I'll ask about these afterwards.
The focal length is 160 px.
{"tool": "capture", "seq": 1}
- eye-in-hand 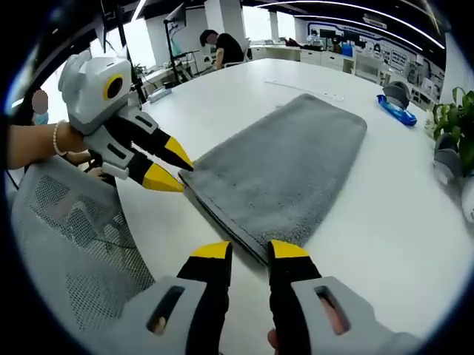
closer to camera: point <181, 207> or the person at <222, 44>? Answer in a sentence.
That would be point <181, 207>.

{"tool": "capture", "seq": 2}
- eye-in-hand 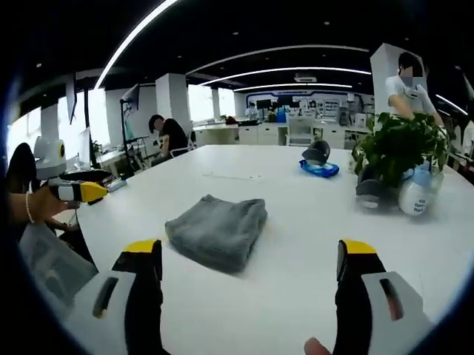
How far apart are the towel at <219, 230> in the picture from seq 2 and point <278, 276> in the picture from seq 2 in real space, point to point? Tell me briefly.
Estimated: 143 mm.

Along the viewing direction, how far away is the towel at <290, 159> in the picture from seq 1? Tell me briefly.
About 212 mm.

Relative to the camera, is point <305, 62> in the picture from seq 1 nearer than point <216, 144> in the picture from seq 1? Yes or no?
no

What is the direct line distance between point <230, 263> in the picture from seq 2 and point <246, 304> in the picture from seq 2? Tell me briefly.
Estimated: 80 mm.

